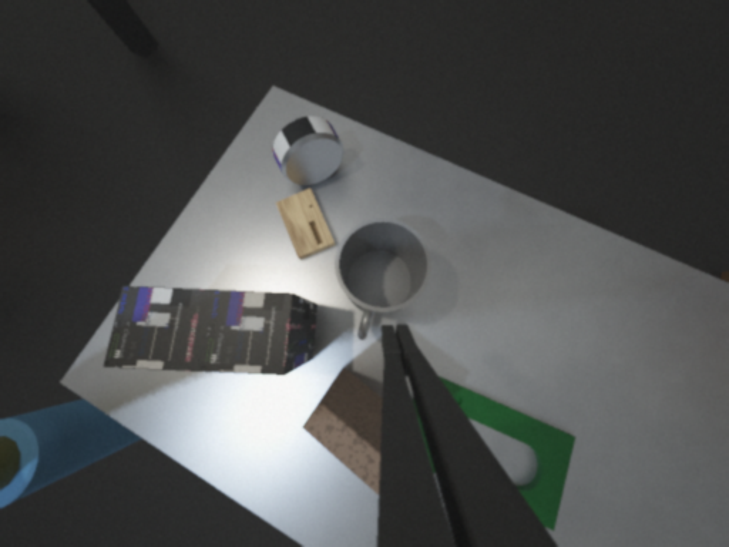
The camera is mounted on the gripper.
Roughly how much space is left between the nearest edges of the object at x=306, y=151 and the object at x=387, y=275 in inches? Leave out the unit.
4.7
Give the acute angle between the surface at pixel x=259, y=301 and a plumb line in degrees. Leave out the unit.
90
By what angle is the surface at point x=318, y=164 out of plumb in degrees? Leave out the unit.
0
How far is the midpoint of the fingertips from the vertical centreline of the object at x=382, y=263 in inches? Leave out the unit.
2.4
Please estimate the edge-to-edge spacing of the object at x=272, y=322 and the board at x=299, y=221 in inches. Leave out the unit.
2.2
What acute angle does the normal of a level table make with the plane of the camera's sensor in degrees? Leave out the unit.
78
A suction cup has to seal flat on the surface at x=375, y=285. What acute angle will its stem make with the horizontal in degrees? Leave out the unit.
90
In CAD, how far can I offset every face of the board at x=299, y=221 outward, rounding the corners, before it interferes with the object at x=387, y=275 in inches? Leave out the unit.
1.2
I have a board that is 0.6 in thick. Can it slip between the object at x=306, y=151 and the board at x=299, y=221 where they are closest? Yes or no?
No.
